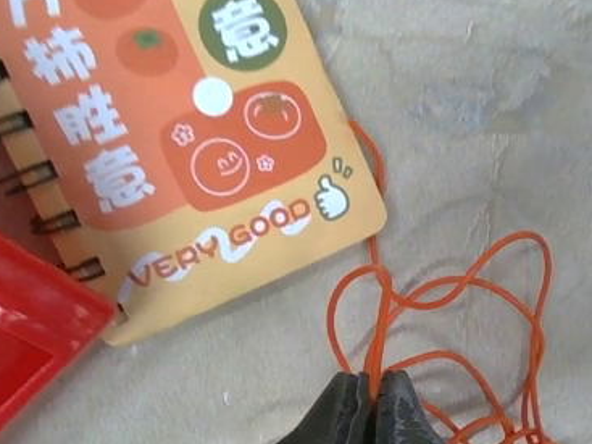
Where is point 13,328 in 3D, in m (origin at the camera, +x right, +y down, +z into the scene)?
(-0.055, 0.022, 0.148)

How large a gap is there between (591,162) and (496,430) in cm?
8.7

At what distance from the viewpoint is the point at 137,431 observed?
0.628ft

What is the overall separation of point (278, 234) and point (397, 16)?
7.2 centimetres

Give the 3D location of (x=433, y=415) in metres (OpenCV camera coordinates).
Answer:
(0.041, 0.057, 0.199)

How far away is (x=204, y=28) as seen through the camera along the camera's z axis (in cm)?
18.5

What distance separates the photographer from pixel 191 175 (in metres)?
0.182

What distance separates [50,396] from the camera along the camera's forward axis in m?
0.190

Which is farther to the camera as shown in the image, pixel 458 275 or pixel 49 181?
pixel 458 275

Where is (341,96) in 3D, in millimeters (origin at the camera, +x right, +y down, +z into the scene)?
(13, -35, 198)

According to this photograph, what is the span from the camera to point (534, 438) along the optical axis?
20.1 centimetres

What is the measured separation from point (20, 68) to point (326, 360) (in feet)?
0.348

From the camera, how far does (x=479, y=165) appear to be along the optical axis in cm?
20.1

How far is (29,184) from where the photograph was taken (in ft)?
0.577

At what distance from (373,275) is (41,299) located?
0.089 m

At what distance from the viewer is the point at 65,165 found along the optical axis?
179mm

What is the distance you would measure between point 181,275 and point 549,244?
0.353 feet

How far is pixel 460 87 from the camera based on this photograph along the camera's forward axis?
20.1 cm

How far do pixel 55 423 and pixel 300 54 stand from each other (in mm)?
116
